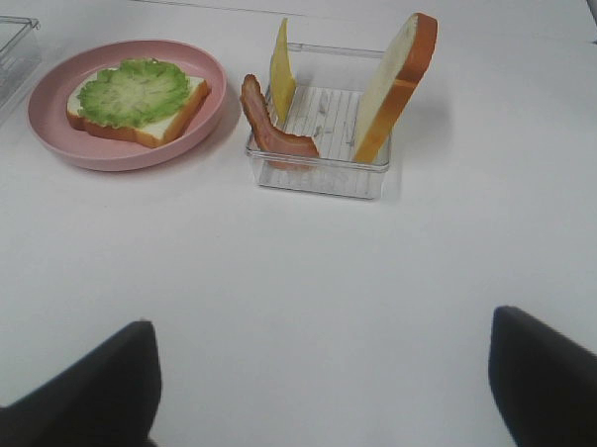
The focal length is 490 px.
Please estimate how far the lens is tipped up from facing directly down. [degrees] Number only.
39
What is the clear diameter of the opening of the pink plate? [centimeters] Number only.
20
